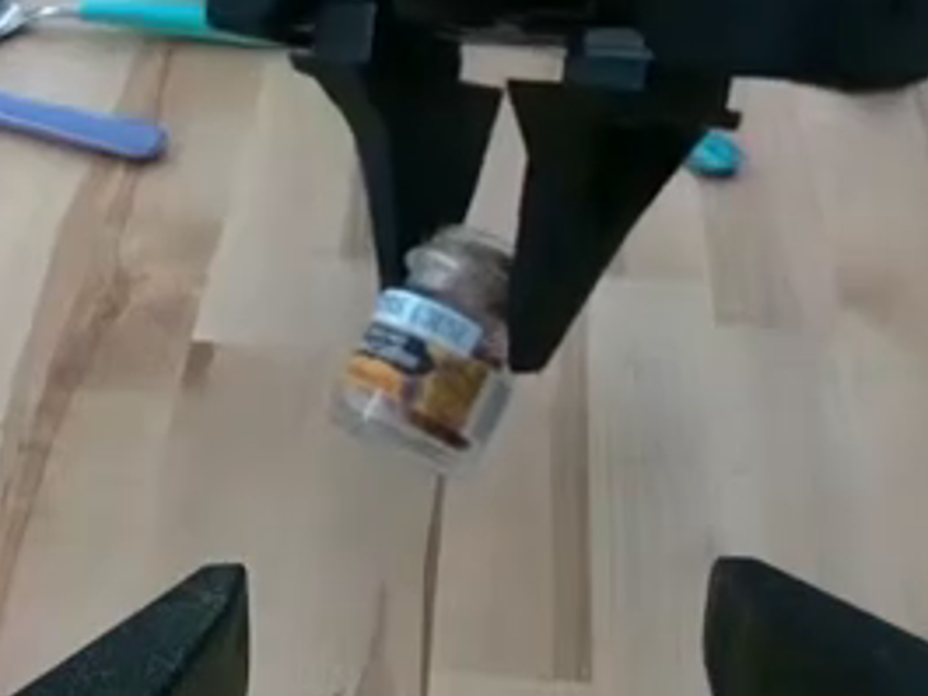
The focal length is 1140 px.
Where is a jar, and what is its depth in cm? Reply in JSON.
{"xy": [425, 368], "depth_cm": 27.2}
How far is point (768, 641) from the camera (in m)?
0.091
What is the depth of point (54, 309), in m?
0.388
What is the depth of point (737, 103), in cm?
45.7
